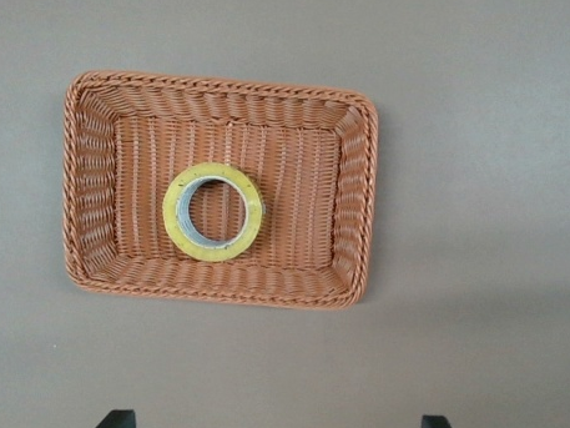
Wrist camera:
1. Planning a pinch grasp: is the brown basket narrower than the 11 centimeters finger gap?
no
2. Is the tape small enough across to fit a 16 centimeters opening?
yes
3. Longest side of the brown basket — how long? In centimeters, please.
34.8 centimeters
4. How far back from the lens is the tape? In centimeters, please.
56.9 centimeters
